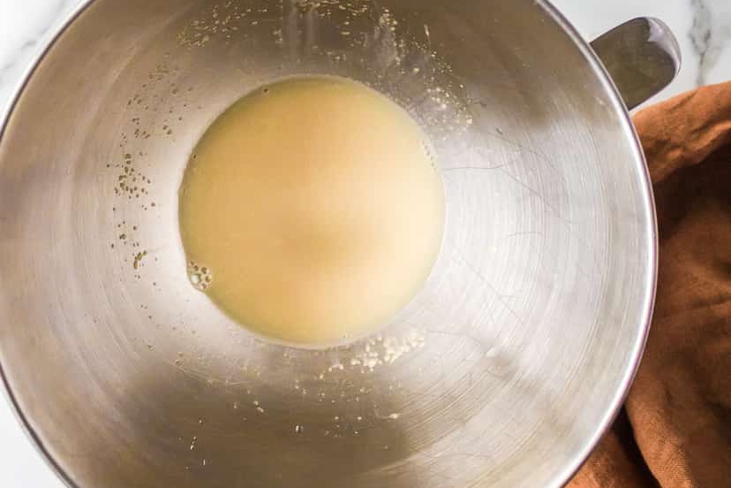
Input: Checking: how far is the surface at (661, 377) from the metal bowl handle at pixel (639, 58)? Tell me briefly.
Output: My estimate is 0.117 metres.
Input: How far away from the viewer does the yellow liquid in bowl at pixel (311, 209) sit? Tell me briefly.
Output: Somewhere near 0.513 metres.
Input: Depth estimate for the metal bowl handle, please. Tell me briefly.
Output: It's 0.420 metres away.
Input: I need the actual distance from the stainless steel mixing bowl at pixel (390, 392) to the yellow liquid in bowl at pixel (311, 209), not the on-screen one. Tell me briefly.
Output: I'd say 0.076 metres.
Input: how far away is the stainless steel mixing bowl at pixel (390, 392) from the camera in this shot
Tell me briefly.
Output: Close to 0.487 metres.
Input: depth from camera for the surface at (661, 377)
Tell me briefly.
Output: That's 0.457 metres.
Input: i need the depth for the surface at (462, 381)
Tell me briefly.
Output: Estimated at 0.476 metres.
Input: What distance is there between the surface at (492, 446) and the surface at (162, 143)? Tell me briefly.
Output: Roughly 0.162 metres.
